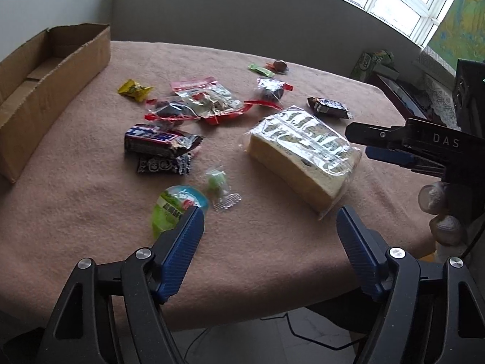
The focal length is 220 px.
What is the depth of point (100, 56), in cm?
22.4
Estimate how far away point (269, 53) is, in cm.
84.6
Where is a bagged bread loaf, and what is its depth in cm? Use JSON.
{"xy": [291, 142], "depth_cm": 21.6}
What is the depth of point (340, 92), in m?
0.432
